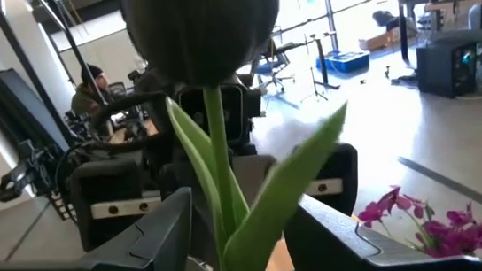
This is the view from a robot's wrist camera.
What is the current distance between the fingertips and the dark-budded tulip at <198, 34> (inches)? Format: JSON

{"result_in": 2.7}

